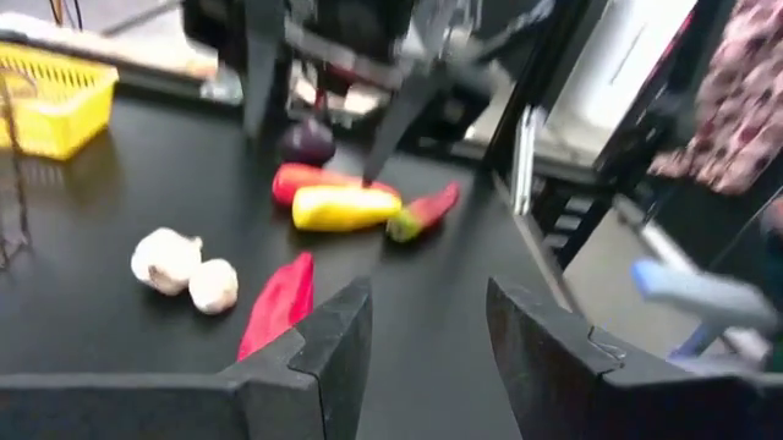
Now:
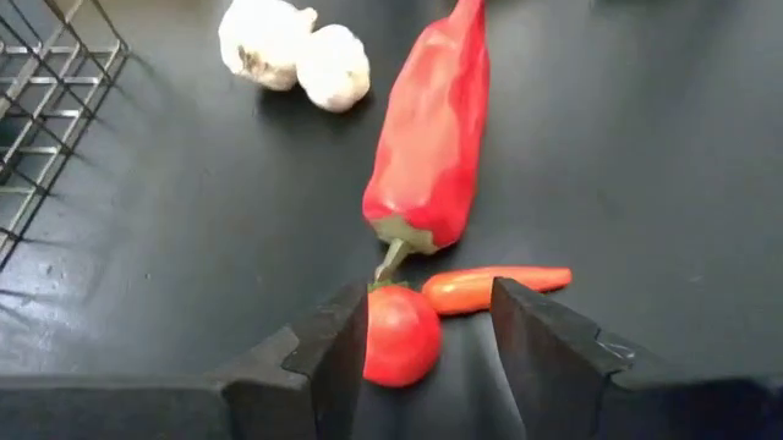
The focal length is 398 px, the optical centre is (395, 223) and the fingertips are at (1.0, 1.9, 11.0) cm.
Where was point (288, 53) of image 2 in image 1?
[184, 273]
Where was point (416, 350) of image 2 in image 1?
out of view
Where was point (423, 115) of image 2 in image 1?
[272, 324]
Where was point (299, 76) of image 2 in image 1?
[189, 287]
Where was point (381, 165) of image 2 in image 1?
[244, 354]
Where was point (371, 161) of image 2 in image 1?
[235, 351]
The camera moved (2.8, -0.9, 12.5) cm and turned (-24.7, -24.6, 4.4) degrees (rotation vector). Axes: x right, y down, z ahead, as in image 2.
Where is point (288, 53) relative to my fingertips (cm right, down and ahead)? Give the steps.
Match in image 1: (184, 273)
Lens distortion: small
Corrected for the turn = (184, 273) rotated by (24.7, 24.6, -4.4) degrees = (368, 108)
Parallax in x = 368 - 288 = 80 px
Pixels from centre = 368 - 395 = -27 px
Depth = (focal length * move right - pixels from centre * move ahead) / parallax = (398 * 2.8 - (-27) * 12.5) / 80 = (1114.4 - (-337.5)) / 80 = 1451.9 / 80 = 18.1 cm
Right of the camera = (x - centre x) * depth / focal length = (288 - 395) * 18.1 / 398 = -4.9 cm
Down from the camera = (y - centre y) * depth / focal length = (53 - 223) * 18.1 / 398 = -7.7 cm
Offset = (right, down, depth) - fingertips = (-4.9, -7.7, 18.1) - (1.0, 1.9, 11.0) = (-5.9, -9.6, 7.1) cm
Is that point where the fingertips would close? no
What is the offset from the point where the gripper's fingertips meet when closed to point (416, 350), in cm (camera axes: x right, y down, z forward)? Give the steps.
Match in image 1: out of view, so can't triangulate
Depth: about 12.3 cm
Right of the camera = (x - centre x) * depth / focal length = (416 - 395) * 12.3 / 398 = 0.6 cm
Down from the camera = (y - centre y) * depth / focal length = (350 - 223) * 12.3 / 398 = 3.9 cm
Offset = (right, down, depth) - fingertips = (0.6, 3.9, 12.3) - (1.0, 1.9, 11.0) = (-0.4, 2.0, 1.3) cm
Is that point where the fingertips would close? no
